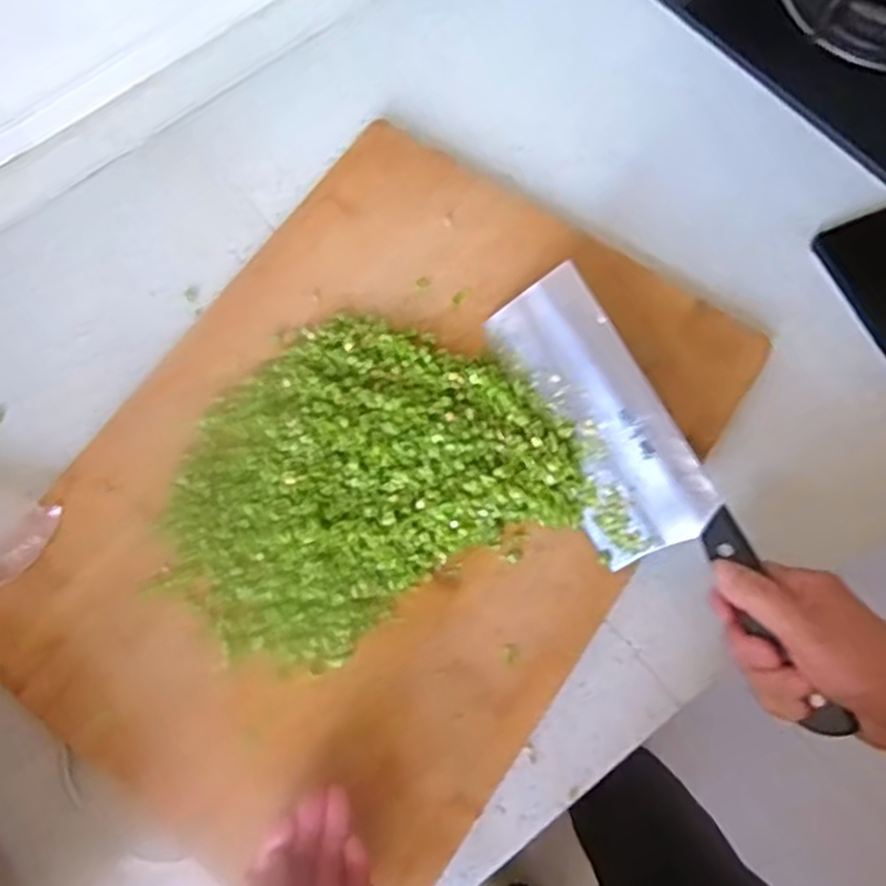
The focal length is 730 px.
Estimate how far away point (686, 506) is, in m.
0.443
